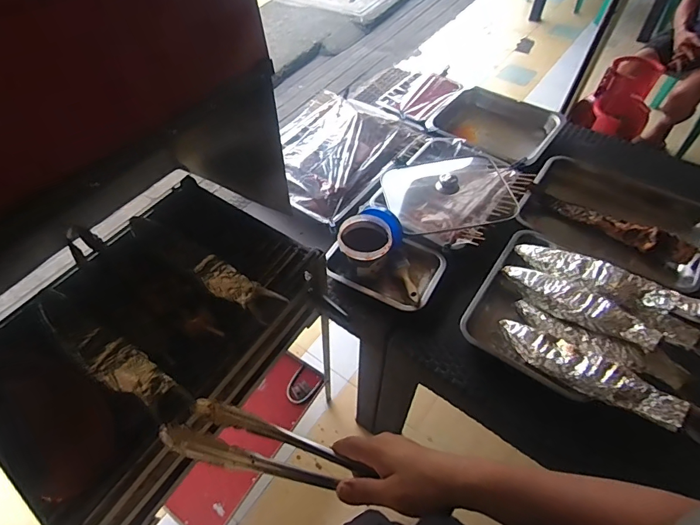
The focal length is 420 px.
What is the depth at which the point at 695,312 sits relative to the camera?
0.866m

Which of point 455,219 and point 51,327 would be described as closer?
point 51,327

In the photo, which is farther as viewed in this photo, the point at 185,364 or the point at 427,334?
the point at 427,334

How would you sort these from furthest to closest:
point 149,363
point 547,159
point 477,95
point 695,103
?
point 695,103 → point 477,95 → point 547,159 → point 149,363

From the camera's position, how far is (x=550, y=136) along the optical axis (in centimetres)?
126.4

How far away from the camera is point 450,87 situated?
1.421 metres

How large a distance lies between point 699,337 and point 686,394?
11.8 centimetres

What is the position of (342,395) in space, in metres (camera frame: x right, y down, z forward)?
(-0.034, 0.511, 1.603)

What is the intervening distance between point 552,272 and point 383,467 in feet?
2.171

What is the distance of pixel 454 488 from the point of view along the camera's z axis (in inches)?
17.53

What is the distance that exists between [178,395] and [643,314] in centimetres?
87.9

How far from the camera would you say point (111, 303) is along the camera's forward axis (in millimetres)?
687

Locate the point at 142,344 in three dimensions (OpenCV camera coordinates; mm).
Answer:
(-341, 135, 657)

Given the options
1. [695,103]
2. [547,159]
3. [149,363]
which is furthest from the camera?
[695,103]

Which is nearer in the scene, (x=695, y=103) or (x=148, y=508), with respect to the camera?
(x=148, y=508)

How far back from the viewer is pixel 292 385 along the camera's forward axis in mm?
1385

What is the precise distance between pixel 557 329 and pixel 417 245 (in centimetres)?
34.3

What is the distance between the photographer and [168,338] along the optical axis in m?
0.664

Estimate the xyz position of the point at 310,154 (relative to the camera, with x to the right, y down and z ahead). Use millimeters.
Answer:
(-116, -310, 1193)

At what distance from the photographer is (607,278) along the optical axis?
903 mm

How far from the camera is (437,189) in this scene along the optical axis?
1.069 meters

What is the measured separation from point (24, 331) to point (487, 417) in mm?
904

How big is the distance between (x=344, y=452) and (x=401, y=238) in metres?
0.590
